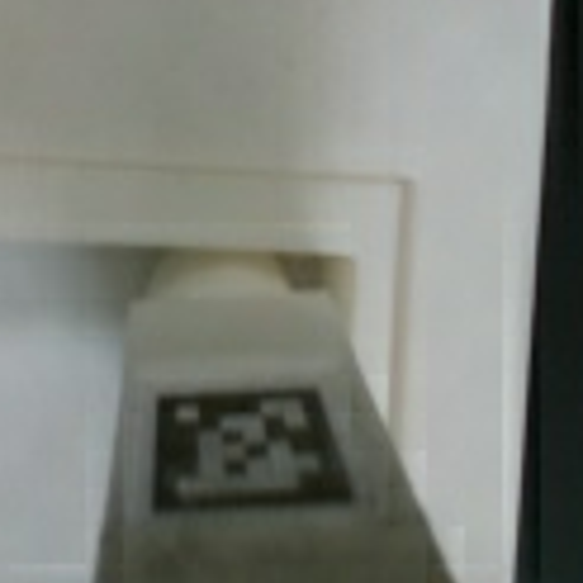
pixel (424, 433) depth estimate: 125 millimetres
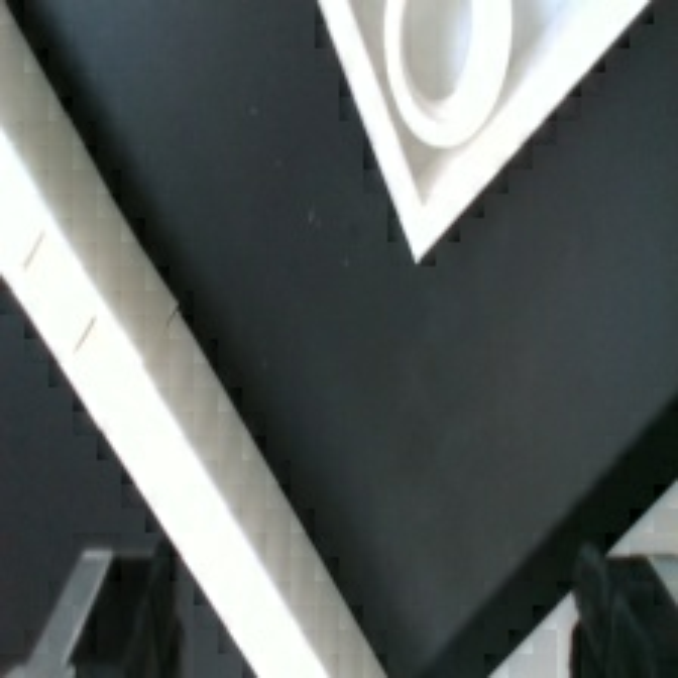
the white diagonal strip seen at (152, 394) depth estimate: 150 millimetres
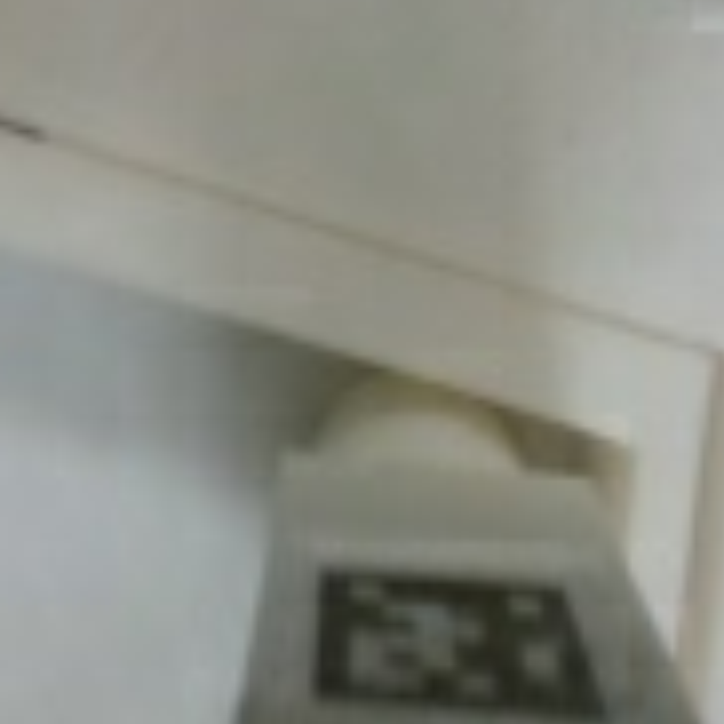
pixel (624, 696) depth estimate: 88 millimetres
